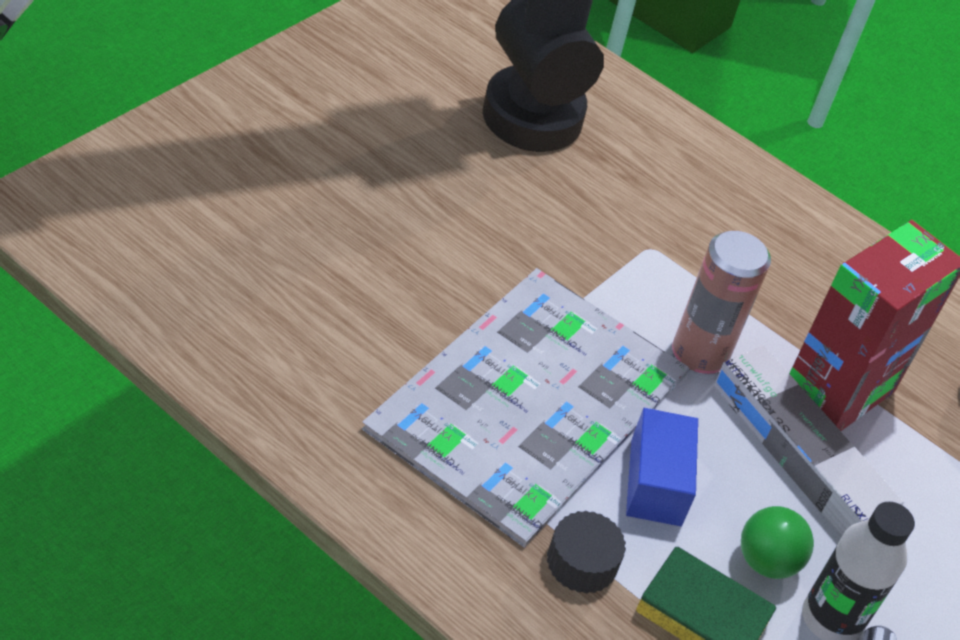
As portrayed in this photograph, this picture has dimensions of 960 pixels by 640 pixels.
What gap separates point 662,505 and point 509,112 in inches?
18.24

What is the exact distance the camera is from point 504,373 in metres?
1.268

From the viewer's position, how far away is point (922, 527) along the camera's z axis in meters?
1.238

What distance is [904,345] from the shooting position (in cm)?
124.8

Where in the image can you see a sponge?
[702, 602]

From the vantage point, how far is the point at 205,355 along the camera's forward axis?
4.088 feet

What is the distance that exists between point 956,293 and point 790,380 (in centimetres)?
26.1

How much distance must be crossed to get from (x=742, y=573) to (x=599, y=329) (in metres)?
0.259

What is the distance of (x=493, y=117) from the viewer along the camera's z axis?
147.4 cm

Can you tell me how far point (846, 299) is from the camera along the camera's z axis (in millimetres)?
1198

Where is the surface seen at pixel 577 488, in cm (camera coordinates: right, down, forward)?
(7.9, 13.6, 120.3)

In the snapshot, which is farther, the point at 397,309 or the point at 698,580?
the point at 397,309

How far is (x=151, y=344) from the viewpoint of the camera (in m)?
1.245

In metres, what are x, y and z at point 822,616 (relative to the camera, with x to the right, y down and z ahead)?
(0.261, 0.226, 1.135)

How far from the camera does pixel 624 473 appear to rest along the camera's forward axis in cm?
122.9

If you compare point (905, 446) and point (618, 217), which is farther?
point (618, 217)

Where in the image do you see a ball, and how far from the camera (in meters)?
[777,542], 1.142 meters

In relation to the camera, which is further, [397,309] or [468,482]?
[397,309]

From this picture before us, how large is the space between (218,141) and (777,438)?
594 millimetres
